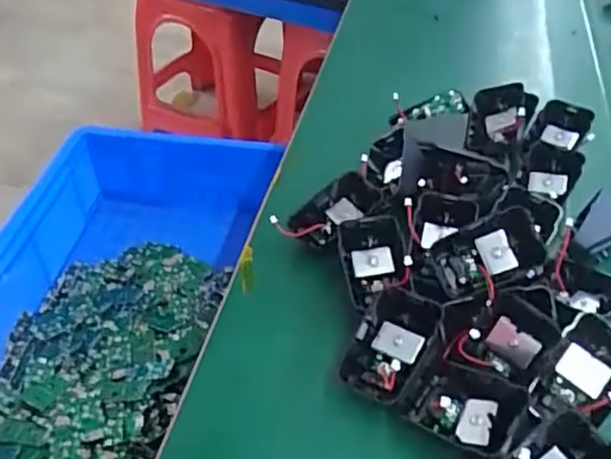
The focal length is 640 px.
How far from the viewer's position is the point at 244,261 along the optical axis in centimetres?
47.7

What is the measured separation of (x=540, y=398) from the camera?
1.193ft

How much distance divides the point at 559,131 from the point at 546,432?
306 millimetres

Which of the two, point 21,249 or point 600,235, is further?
point 21,249

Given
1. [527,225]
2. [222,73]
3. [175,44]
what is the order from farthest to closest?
[175,44], [222,73], [527,225]

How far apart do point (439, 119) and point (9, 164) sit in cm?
146.1

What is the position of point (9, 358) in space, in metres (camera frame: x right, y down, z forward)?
(-0.377, 0.165, 0.842)

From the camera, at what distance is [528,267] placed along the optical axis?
0.402m

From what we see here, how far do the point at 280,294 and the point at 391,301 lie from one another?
9.2 cm

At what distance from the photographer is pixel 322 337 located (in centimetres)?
41.4

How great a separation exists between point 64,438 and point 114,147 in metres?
0.510

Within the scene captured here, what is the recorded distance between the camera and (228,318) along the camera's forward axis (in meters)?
0.450

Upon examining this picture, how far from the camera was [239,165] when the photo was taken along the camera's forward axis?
1049 millimetres

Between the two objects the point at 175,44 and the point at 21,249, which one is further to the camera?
the point at 175,44

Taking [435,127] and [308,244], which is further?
[435,127]

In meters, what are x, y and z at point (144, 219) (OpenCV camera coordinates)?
(-0.285, -0.018, 1.150)

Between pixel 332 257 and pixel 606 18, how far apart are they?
0.628 meters

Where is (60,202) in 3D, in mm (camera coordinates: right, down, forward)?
(-362, -40, 971)

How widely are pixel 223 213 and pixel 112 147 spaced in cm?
21.3

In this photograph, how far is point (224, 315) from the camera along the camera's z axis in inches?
17.69

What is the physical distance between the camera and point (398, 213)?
1.498 ft

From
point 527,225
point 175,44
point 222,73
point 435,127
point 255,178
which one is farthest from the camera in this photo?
point 175,44

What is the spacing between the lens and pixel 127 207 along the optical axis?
3.811ft
